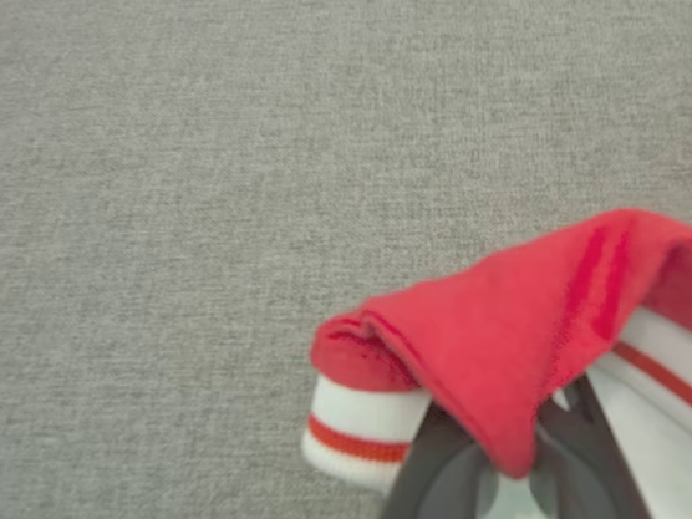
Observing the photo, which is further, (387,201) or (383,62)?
(383,62)

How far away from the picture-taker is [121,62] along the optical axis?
222 mm

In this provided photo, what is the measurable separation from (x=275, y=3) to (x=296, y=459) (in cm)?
15.8

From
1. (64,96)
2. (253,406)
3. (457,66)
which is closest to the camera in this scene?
(253,406)

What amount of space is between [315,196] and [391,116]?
34 mm

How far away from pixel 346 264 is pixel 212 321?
3.5 cm

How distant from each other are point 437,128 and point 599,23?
6.8 cm

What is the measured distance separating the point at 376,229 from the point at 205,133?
0.211 ft

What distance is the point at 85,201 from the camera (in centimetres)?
19.1

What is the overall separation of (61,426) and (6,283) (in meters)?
0.047

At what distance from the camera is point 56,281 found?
17.7 cm

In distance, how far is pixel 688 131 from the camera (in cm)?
15.7

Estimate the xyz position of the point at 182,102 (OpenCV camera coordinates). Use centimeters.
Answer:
(-4.8, -4.8, 20.4)

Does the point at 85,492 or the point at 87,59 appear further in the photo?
the point at 87,59

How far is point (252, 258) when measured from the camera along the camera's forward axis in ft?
0.548

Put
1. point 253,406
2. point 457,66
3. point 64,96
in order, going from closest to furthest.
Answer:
point 253,406 → point 457,66 → point 64,96

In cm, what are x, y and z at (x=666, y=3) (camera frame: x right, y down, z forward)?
(10.4, -8.6, 18.7)

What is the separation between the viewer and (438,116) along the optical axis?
0.178m

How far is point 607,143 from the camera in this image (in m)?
0.160

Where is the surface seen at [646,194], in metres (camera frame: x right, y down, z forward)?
(0.078, -0.018, 0.148)

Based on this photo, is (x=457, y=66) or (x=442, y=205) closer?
(x=442, y=205)

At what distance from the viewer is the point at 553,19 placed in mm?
192

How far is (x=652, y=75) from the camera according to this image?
170 millimetres
